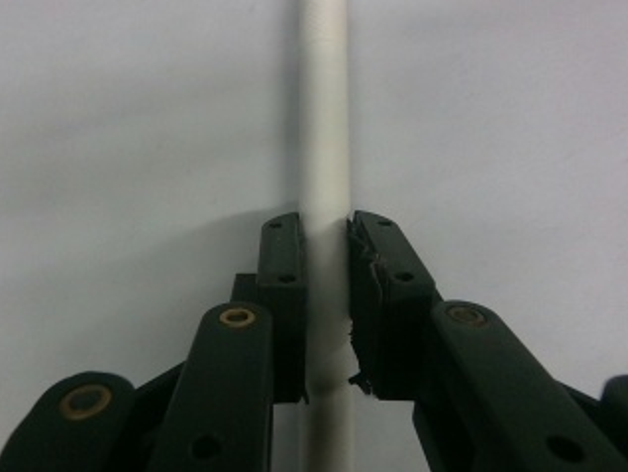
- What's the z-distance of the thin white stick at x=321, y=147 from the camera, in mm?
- approximately 97 millimetres
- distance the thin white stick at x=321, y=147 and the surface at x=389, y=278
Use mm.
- approximately 36 millimetres
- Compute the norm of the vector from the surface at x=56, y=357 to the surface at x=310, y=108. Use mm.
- approximately 93 millimetres
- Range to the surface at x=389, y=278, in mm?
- approximately 77 millimetres
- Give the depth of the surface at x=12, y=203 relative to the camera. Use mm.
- approximately 116 millimetres
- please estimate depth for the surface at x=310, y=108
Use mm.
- approximately 99 millimetres
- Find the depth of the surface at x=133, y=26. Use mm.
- approximately 124 millimetres
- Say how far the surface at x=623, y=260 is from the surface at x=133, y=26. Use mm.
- approximately 152 millimetres
